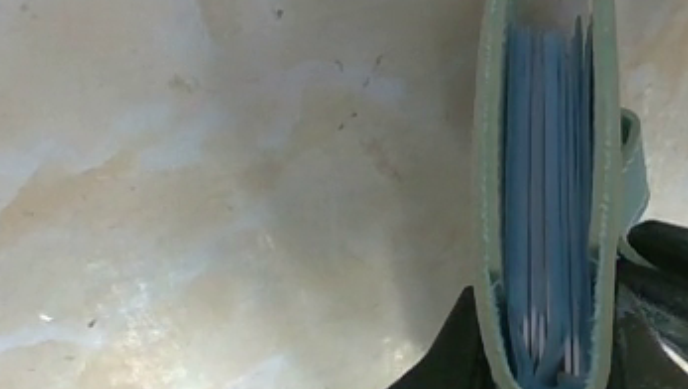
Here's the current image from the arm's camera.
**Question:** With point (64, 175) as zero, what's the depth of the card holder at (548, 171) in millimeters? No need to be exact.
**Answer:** -26

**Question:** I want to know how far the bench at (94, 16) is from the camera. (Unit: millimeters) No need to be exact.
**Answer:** 122

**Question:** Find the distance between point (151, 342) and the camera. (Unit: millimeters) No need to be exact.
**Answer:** 156

